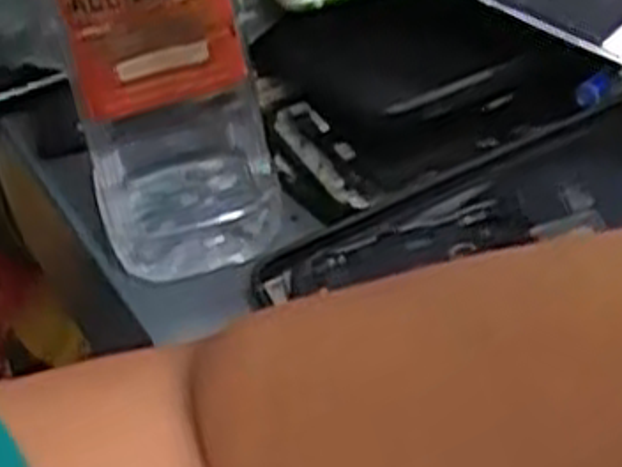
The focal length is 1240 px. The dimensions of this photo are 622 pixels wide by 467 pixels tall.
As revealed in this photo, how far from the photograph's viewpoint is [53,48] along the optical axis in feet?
1.52

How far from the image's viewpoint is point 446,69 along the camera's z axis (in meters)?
0.42

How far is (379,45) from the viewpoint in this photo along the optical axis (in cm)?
44.2

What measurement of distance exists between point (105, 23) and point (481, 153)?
0.444ft

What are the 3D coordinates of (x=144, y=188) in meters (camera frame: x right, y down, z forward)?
(-0.058, -0.016, 0.438)

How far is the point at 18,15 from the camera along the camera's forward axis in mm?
497

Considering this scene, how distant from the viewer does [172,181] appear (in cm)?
43.6

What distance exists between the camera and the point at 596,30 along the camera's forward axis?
1.350ft

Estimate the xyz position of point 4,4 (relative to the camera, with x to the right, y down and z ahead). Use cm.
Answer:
(-12.3, -9.2, 50.7)

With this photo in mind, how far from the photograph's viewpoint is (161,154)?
0.44m

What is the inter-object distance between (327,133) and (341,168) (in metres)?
0.02

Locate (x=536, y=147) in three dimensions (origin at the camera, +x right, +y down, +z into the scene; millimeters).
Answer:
(75, -29, 414)

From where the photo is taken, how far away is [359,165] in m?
0.42

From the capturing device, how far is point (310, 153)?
1.411 feet

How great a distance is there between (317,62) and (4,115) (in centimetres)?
14.0
